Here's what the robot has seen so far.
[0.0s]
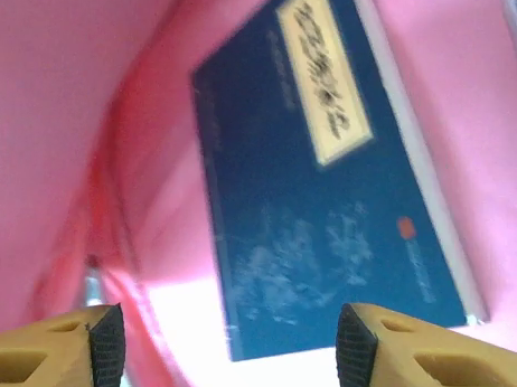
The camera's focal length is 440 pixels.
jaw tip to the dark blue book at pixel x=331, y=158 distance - 4.7 inches
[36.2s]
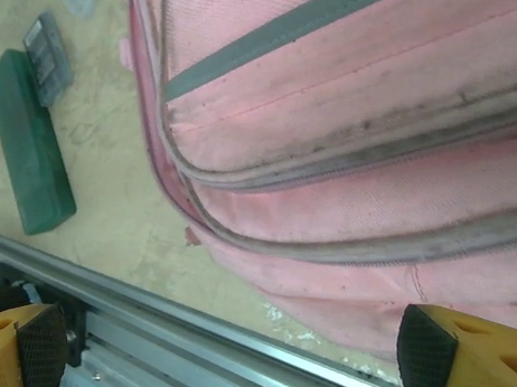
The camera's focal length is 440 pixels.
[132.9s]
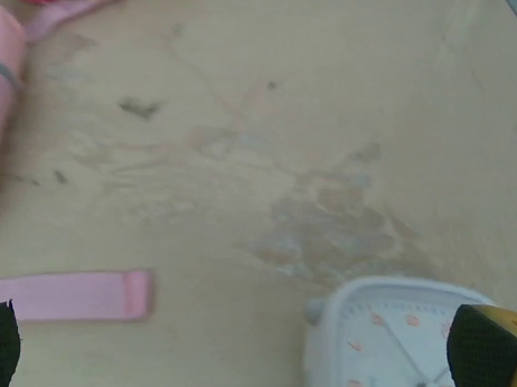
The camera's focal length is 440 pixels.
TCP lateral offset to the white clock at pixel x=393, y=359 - 2.5 inches to the right
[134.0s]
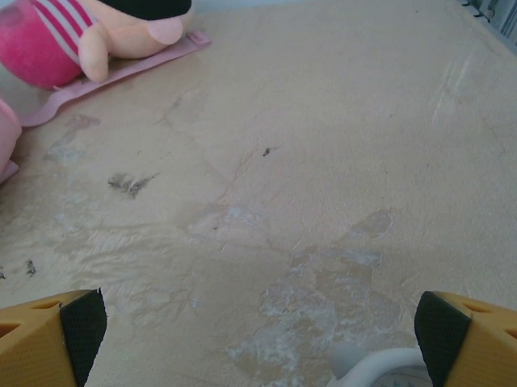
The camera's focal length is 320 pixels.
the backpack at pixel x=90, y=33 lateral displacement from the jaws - 5.5 inches to the left
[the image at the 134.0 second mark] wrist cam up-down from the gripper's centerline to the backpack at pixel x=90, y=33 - 3.1 inches up
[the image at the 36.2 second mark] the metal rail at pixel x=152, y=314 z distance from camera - 15.2 inches
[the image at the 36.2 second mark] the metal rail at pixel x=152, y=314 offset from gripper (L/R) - 2.9 inches to the left
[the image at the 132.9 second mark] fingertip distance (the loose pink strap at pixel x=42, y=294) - 7.1 inches
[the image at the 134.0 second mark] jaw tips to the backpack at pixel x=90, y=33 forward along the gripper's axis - 8.5 inches
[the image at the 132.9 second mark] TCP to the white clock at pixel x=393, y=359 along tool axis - 2.1 inches
